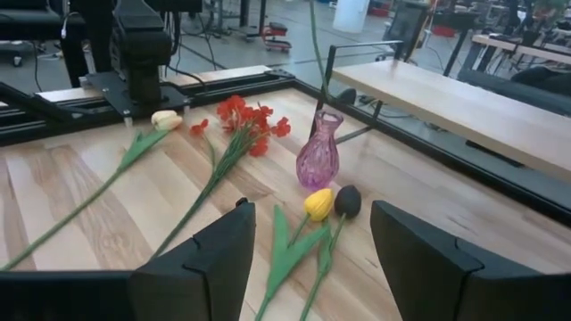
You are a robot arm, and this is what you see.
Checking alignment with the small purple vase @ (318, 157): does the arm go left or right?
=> Right.
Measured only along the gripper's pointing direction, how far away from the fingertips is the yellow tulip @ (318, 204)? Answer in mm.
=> Roughly 221mm.
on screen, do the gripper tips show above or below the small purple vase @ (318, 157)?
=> Below.
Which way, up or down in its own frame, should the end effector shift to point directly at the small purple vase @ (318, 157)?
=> Down.
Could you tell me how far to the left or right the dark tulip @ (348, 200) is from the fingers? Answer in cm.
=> Right by 6.9cm.
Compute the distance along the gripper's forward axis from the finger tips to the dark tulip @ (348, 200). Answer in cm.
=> Roughly 23.7cm.
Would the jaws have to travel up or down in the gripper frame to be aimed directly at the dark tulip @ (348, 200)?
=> Down.
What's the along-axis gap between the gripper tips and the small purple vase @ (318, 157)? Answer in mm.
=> Roughly 275mm.
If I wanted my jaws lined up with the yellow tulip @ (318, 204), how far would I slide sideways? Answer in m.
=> Right by 0.028m.
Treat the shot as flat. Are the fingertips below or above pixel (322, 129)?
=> Below.
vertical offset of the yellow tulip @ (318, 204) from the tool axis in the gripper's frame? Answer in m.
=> Down by 0.119m.
